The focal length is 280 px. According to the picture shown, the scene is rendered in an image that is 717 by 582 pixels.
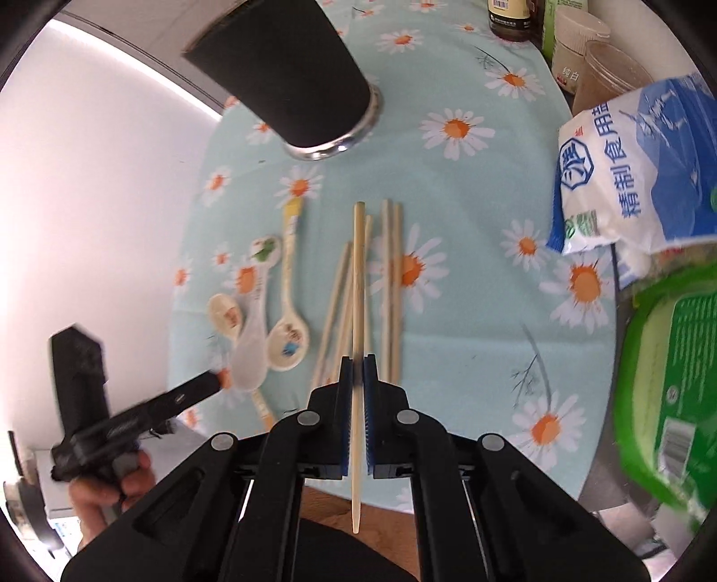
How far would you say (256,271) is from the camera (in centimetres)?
25.5

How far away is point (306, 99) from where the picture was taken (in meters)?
0.17

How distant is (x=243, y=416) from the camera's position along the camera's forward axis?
241 millimetres

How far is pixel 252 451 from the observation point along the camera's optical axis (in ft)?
0.23

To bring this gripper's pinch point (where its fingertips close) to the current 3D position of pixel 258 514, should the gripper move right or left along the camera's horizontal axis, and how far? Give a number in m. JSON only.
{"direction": "left", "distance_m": 0.021}

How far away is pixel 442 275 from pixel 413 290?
0.02 m

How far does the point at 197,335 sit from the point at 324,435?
0.908ft

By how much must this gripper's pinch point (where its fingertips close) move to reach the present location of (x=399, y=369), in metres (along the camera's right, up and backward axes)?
(0.030, -0.014, -0.057)

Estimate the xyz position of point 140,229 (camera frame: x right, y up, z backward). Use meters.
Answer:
(-1.099, 0.344, -1.059)

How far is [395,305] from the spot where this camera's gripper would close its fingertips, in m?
0.08

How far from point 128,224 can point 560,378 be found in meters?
1.58

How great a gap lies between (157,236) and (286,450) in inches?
60.92

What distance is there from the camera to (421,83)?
0.21 meters

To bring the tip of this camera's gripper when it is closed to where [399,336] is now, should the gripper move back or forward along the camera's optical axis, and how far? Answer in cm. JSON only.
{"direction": "forward", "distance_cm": 6.0}

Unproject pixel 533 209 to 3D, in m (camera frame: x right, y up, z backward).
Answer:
(0.126, 0.063, -0.159)

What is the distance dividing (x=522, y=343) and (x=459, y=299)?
0.174 ft

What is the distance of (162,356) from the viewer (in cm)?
123.0

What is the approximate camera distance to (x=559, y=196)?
14.7 centimetres

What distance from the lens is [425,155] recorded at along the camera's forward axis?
0.652 feet

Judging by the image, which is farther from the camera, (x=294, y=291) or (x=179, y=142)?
(x=179, y=142)

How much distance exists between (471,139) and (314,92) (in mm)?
131

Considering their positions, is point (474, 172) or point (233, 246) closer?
point (474, 172)

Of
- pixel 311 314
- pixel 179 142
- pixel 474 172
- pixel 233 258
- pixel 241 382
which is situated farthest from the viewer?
pixel 179 142

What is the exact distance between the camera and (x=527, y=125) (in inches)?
6.41

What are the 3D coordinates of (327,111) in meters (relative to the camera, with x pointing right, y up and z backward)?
(-0.024, 0.157, -0.194)

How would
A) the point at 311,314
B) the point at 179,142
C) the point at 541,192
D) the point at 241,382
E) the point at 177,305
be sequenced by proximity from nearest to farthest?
the point at 541,192, the point at 311,314, the point at 241,382, the point at 177,305, the point at 179,142

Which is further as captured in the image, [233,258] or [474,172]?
[233,258]
